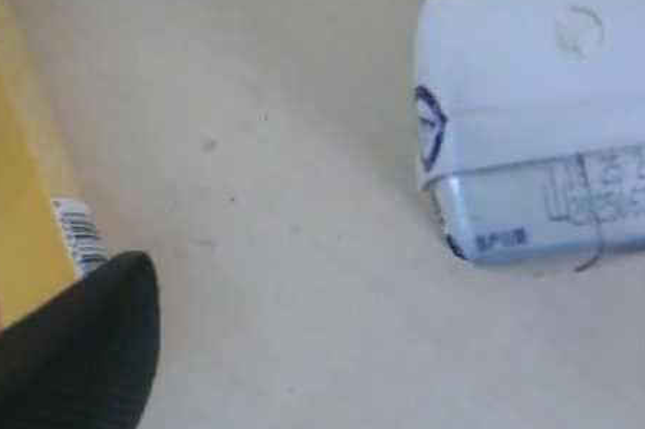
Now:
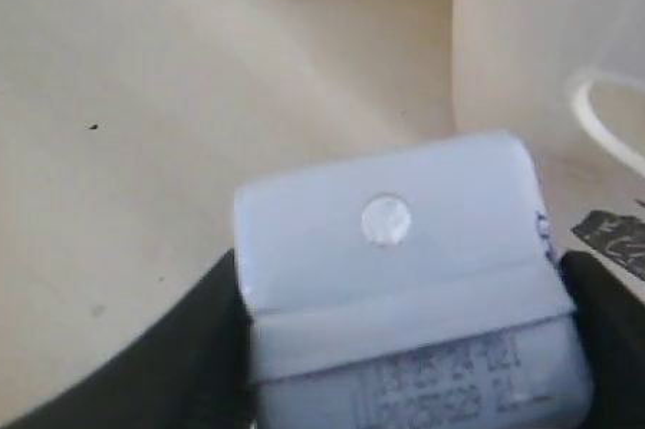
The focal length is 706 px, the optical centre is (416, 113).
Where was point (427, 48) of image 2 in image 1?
out of view
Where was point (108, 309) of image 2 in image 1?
[219, 144]
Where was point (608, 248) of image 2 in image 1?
out of view
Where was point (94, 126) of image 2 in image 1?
out of view
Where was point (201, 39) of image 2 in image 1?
out of view
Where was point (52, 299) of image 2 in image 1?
[167, 135]
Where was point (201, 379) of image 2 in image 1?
on the gripper
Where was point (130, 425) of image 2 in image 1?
on the gripper
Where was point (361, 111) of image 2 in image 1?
out of view
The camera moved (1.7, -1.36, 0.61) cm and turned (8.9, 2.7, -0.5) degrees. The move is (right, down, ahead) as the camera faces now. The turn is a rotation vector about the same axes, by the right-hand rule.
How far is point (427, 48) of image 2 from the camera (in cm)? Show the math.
Same point in image 1: out of view, so can't triangulate
Depth ≈ 23.2 cm
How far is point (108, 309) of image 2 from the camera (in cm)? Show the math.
Same point in image 1: (219, 144)
Lens distortion: small
Without the rotation = (219, 144) rotated by (-8.9, -2.7, 0.5) degrees = (178, 255)
Parallax in x = 178 - 108 = 70 px
Pixels from centre = 178 - 416 = -238 px
Depth = (focal length · move right - pixels from centre · move ahead) / parallax = (706 · 1.7 - (-238) · 0.61) / 70 = (1200.2 - (-145.18)) / 70 = 1345.38 / 70 = 19.2 cm
